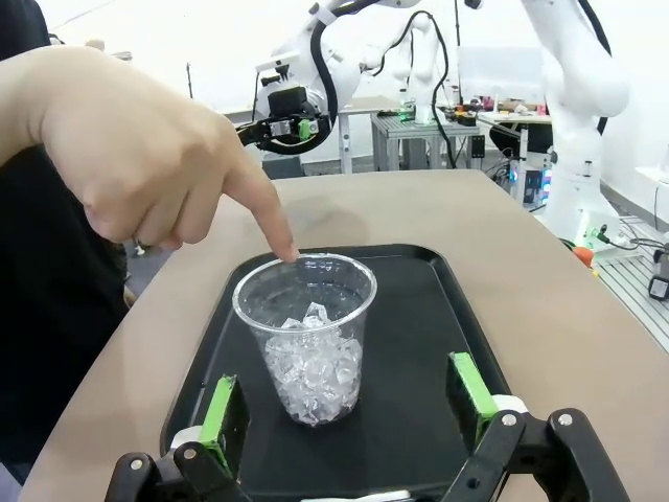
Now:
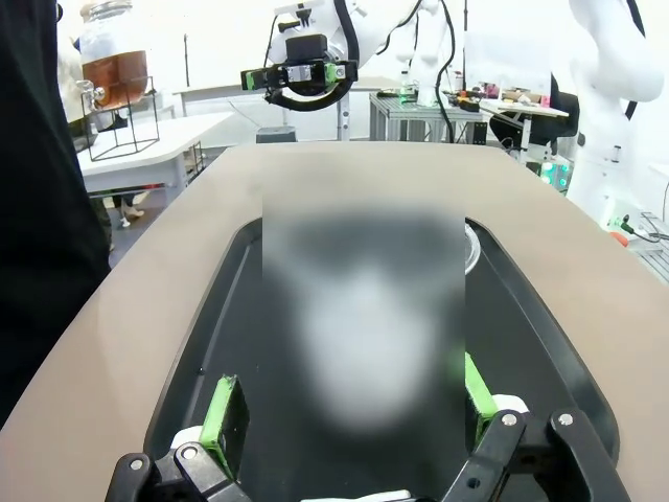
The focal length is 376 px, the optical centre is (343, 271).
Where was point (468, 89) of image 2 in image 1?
[466, 102]
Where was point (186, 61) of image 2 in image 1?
[191, 89]
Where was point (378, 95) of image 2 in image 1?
[379, 115]
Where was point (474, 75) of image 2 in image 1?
[469, 89]
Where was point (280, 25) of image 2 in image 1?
[263, 80]
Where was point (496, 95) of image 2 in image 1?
[491, 107]
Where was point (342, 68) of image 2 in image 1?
[315, 123]
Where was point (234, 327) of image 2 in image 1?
[229, 352]
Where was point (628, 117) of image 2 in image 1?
[600, 131]
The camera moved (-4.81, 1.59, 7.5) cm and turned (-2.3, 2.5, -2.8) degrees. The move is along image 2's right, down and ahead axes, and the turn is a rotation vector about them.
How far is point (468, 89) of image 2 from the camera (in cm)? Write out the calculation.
Match in image 1: (466, 102)
Lens distortion: too large to triangulate
Depth by eye ≈ 226.2 cm
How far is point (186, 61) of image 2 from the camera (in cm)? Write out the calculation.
Match in image 1: (191, 89)
Lens distortion: too large to triangulate
Depth by eye ≈ 317.4 cm
